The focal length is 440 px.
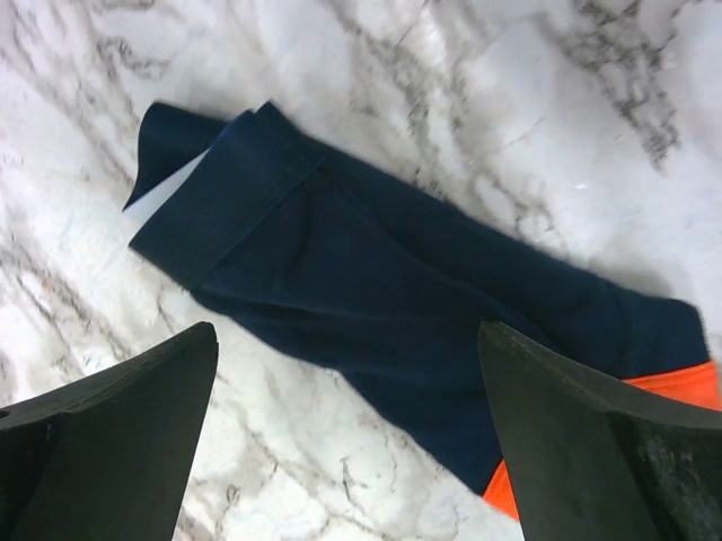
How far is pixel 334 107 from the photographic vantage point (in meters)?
0.183

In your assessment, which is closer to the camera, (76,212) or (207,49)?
(207,49)

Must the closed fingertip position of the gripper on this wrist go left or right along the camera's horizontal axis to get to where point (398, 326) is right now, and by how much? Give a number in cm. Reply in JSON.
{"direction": "right", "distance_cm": 2.0}

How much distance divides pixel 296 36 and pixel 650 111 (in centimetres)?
13.9

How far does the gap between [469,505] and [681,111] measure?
196 millimetres

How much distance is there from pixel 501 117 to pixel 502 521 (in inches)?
7.52

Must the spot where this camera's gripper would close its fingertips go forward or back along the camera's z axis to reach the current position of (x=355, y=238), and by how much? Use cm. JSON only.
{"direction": "forward", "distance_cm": 2.1}

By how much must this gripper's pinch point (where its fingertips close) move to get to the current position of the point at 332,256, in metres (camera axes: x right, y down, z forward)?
(-0.006, -0.026, 0.021)

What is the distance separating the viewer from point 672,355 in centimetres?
16.1

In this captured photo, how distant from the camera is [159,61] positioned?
0.193 metres

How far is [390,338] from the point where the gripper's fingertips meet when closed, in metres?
0.040

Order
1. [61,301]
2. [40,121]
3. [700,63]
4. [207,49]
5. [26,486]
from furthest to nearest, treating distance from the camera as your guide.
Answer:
[61,301], [40,121], [207,49], [700,63], [26,486]

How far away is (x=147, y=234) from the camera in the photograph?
17.4 centimetres

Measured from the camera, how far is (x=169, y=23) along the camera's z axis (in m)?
0.187

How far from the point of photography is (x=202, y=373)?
0.133 m

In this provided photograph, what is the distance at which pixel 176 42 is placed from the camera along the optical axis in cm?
18.9

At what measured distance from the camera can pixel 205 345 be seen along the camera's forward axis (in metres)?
0.137

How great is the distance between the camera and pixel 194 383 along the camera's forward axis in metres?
0.127

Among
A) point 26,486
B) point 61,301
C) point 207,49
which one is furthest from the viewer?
point 61,301

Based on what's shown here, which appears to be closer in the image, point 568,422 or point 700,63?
point 568,422

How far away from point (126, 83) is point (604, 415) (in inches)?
8.75

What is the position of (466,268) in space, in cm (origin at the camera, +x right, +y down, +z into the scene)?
(4.1, -0.2, 17.8)

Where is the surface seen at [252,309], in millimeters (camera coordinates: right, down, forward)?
(-47, 15, 185)

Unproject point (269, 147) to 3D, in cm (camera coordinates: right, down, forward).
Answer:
(-3.4, -4.5, 15.7)

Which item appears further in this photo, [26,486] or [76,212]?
[76,212]

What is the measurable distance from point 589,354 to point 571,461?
10.2cm
